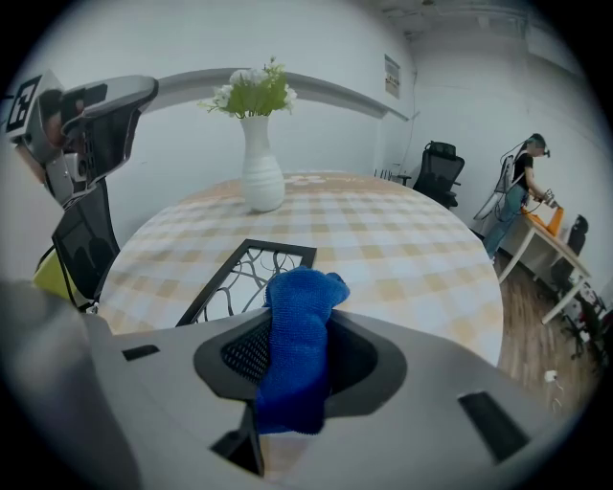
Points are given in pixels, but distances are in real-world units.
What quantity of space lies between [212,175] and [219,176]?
6.3cm

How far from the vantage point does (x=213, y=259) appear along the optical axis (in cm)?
19.5

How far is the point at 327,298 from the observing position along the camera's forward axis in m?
0.092

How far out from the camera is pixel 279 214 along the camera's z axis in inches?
12.12

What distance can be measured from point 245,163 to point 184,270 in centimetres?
23.4

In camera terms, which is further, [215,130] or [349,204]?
[215,130]

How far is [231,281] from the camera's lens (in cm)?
15.6

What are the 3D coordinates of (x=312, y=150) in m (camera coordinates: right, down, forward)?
(0.076, -0.940, 1.357)

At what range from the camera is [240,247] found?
0.657 ft

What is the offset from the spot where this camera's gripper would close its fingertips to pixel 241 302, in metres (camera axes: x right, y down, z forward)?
(-0.059, 0.012, 0.028)

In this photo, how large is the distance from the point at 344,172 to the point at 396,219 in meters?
0.524

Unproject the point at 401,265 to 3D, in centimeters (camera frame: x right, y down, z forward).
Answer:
(13.4, 3.5, 17.7)

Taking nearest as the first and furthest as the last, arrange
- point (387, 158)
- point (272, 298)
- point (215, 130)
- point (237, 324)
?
1. point (237, 324)
2. point (272, 298)
3. point (215, 130)
4. point (387, 158)

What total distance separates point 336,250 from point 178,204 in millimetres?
589

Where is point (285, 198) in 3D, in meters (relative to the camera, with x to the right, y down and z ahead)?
(-0.055, -0.118, 0.391)

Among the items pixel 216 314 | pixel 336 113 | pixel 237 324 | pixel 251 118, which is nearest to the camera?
pixel 237 324

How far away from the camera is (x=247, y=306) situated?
13.1 cm

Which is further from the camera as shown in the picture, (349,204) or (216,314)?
(349,204)

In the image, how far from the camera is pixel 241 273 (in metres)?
0.167

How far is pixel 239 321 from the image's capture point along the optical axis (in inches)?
3.01

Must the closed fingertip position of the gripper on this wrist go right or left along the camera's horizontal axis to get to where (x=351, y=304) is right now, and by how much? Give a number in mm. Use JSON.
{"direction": "right", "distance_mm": 54}

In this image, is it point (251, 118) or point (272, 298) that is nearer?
point (272, 298)

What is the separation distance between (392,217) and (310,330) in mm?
303

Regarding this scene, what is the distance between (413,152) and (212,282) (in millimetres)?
3183

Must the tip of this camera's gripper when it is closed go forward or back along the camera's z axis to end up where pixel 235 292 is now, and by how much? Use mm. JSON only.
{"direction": "forward", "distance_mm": 38}

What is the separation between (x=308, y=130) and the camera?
1.223m

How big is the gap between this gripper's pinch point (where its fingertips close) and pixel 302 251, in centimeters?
9.2
